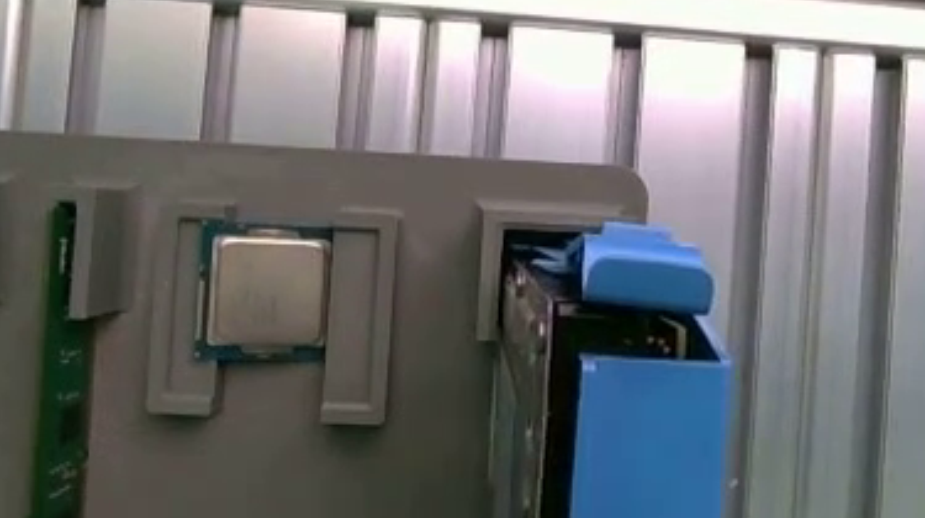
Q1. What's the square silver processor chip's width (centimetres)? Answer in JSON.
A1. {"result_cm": 3.1}

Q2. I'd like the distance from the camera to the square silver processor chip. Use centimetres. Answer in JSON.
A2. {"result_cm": 26.5}

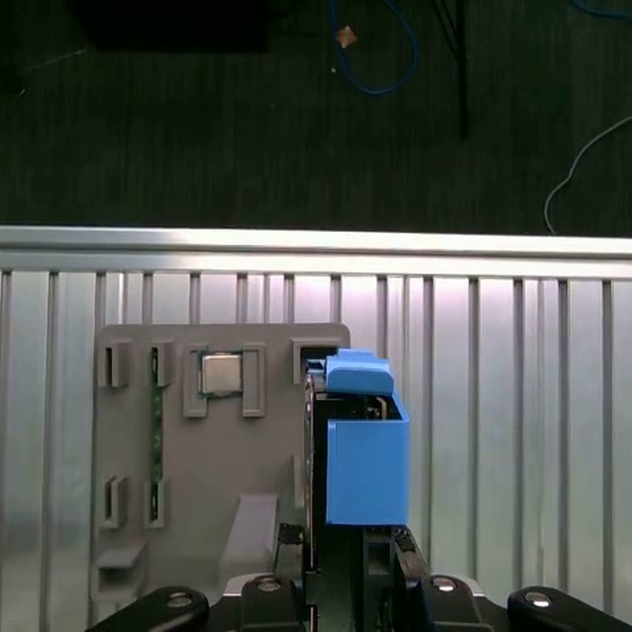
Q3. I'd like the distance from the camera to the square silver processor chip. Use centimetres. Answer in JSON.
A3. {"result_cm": 42.1}

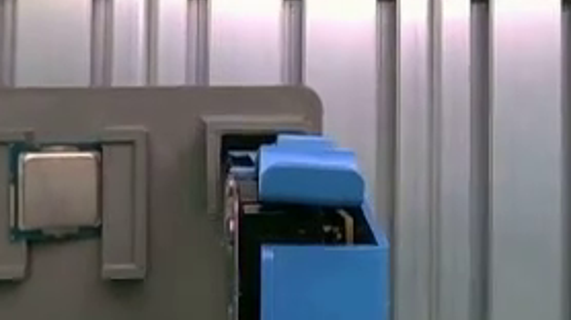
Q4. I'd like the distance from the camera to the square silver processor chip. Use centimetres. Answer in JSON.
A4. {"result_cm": 31.7}

